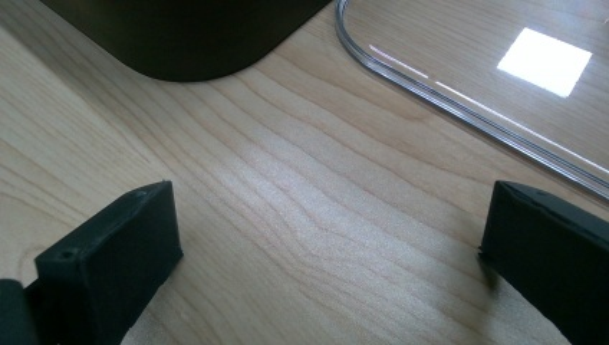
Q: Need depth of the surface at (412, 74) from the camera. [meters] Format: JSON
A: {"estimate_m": 0.152}
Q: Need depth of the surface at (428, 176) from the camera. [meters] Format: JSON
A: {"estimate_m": 0.128}
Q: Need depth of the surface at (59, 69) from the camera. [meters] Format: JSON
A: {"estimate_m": 0.160}
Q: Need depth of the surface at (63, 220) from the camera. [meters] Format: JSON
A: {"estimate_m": 0.123}
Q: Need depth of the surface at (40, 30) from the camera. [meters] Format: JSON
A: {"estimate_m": 0.173}
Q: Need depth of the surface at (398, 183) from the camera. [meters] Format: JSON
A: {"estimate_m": 0.126}
